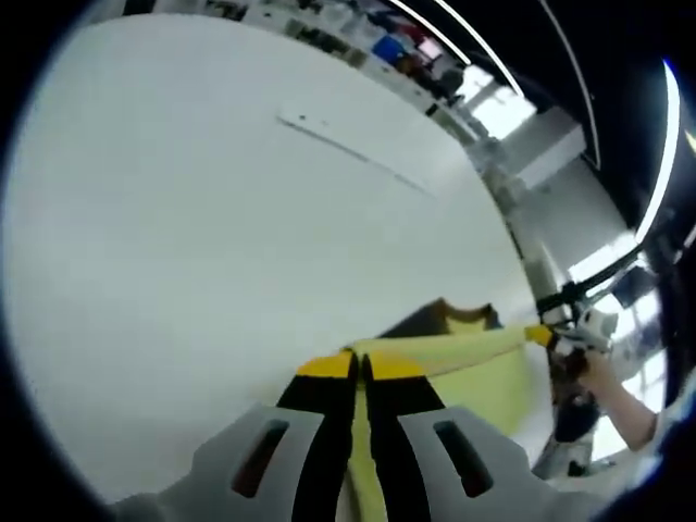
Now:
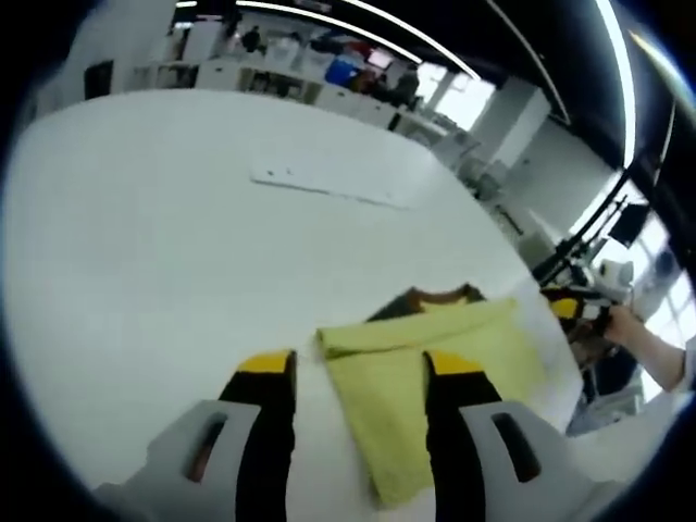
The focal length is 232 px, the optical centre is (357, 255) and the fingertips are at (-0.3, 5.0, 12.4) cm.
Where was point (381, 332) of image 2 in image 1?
[408, 347]
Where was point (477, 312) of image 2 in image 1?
[494, 340]
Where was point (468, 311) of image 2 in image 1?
[486, 337]
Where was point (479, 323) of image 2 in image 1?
[493, 352]
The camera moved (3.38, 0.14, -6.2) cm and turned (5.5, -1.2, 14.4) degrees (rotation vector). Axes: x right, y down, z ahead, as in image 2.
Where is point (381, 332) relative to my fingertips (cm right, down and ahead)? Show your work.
In image 1: (408, 347)
Lens distortion: small
Without the rotation = (408, 347) rotated by (-5.5, 1.2, -14.4) degrees = (441, 357)
Parallax in x = 441 - 381 = 60 px
Pixels from centre = 441 - 357 = 84 px
Depth = (focal length · move right - pixels from centre · move ahead) / parallax = (232 · 3.38 - 84 · (-6.2)) / 60 = (784.16 - (-520.8)) / 60 = 1304.96 / 60 = 21.7 cm
Right of the camera ≈ 2.3 cm
Down from the camera ≈ 7.5 cm
From the fingertips = (right, down, depth) - fingertips = (2.3, 7.5, 21.7) - (-0.3, 5.0, 12.4) = (2.6, 2.5, 9.3) cm
Would closing now pinch that exact spot? no
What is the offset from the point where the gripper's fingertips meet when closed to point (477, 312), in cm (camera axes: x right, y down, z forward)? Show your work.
In image 1: (494, 340)
Lens distortion: too large to triangulate
Depth by eye ≈ 30.8 cm
Right of the camera ≈ 18.1 cm
Down from the camera ≈ 8.6 cm
From the fingertips = (right, down, depth) - fingertips = (18.1, 8.6, 30.8) - (-0.3, 5.0, 12.4) = (18.4, 3.6, 18.4) cm
Would closing now pinch that exact spot? no
